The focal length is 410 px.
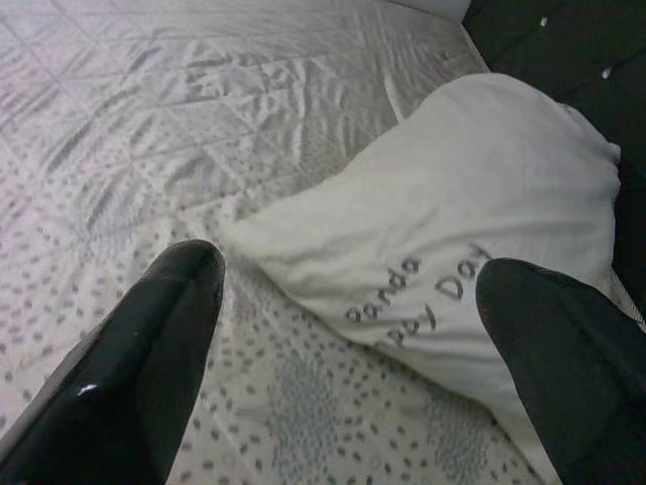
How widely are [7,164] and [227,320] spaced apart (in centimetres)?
31.7

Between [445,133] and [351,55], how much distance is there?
0.54 meters

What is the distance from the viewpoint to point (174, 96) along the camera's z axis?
0.64 metres

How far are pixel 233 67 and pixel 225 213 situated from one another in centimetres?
38.2

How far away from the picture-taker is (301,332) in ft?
1.42

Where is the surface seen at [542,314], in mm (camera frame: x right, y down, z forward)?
(41, 13, 79)

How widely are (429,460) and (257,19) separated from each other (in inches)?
36.45

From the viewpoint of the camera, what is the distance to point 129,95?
2.003 feet

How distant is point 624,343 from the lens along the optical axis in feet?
0.21

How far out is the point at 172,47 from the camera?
0.74 m

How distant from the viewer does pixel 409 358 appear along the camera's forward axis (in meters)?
0.39

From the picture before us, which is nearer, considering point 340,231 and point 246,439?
point 246,439

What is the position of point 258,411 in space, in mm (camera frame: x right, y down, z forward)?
(-64, 150, 368)

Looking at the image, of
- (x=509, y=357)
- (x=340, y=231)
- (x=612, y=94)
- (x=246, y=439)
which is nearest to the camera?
(x=509, y=357)

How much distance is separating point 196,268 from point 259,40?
2.929 ft

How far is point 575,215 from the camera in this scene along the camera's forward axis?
0.44m

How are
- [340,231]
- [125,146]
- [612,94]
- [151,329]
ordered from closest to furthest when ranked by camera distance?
[151,329] < [340,231] < [125,146] < [612,94]

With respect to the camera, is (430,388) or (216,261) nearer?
(216,261)

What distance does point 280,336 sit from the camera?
0.42 m

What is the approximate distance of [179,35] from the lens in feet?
2.54

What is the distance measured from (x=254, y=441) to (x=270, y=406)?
0.105 feet

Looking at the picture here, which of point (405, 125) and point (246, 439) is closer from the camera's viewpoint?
point (246, 439)

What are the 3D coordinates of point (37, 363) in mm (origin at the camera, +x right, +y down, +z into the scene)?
(-245, 99, 342)
